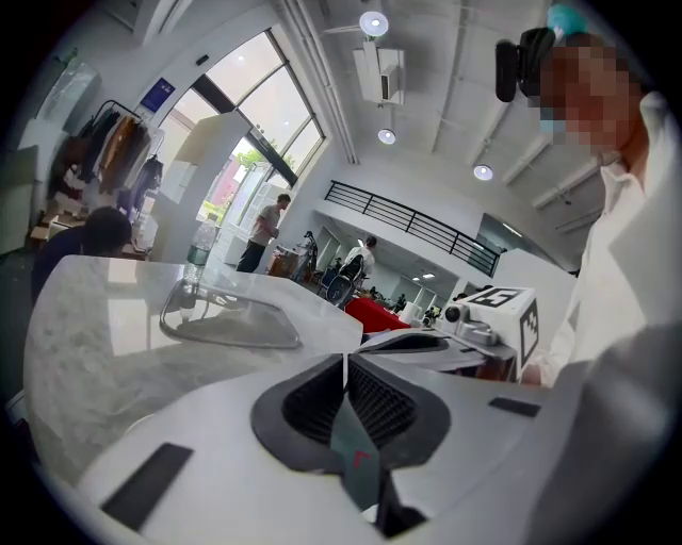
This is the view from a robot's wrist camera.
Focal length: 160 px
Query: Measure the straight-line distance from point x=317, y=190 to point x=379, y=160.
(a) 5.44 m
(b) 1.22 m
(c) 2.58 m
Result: (c)
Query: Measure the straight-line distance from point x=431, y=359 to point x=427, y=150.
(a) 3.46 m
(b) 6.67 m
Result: (b)
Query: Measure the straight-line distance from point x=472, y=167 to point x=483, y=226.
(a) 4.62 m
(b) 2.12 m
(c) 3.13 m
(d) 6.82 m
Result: (b)
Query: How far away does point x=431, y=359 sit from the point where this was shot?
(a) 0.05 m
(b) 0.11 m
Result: (b)
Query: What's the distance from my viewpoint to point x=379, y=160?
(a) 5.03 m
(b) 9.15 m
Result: (a)
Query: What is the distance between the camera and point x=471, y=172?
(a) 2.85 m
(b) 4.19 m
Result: (b)
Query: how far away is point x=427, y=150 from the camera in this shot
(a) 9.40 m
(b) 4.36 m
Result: (b)
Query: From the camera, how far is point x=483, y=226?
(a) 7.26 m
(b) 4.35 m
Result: (b)
